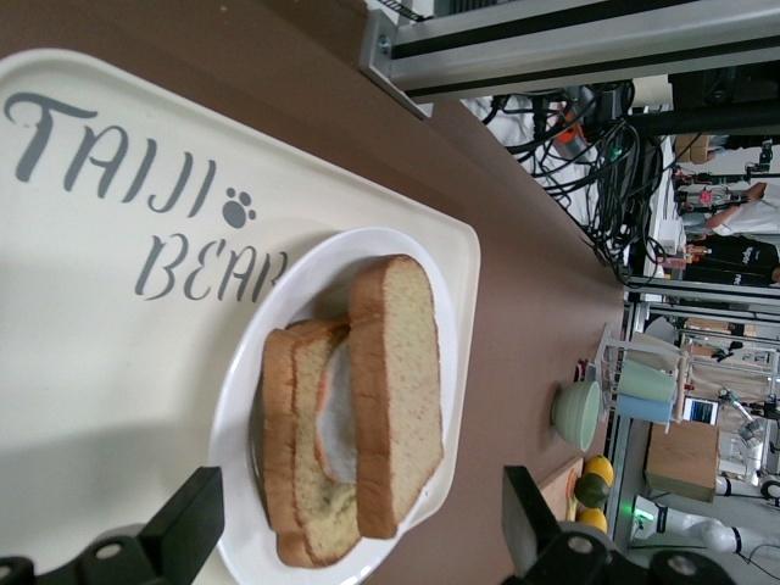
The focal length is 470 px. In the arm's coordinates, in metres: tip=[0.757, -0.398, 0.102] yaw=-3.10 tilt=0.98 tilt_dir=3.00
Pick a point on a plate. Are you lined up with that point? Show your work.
Plate: pixel (312, 289)
Going straight down, the gripper lands at: (216, 415)
Offset right in the image ≈ 0.074 m
Offset up in the image ≈ 0.043 m
Image right, in the arm's axes = (cos(yaw), sin(yaw)) = (cos(-3.10), sin(-3.10)) = (-0.999, -0.042)
Image up, in the arm's axes = (-sin(yaw), cos(yaw)) = (0.042, -0.999)
Move = offset right * image right + offset up * image up = 0.074 * (-0.999, -0.042) + 0.043 * (0.042, -0.999) = (-0.072, -0.046) m
Target = tip + move = (0.757, -0.398) + (-0.072, -0.046) = (0.685, -0.444) m
Length of the move = sqrt((-0.072)^2 + (-0.046)^2) = 0.085 m
Lined up (within 0.02 m)? 0.085 >= 0.02, so no
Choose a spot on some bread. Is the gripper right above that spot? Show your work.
Bread: pixel (394, 335)
Going straight down, the gripper lands at: (216, 415)
Offset right in the image ≈ 0.082 m
Offset up in the image ≈ 0.022 m
Image right, in the arm's axes = (cos(yaw), sin(yaw)) = (cos(-3.10), sin(-3.10)) = (-0.999, -0.042)
Image up, in the arm's axes = (-sin(yaw), cos(yaw)) = (0.042, -0.999)
Move = offset right * image right + offset up * image up = 0.082 * (-0.999, -0.042) + 0.022 * (0.042, -0.999) = (-0.081, -0.025) m
Target = tip + move = (0.757, -0.398) + (-0.081, -0.025) = (0.676, -0.423) m
Length of the move = sqrt((-0.081)^2 + (-0.025)^2) = 0.085 m
Lined up (within 0.02 m)? 0.085 >= 0.02, so no
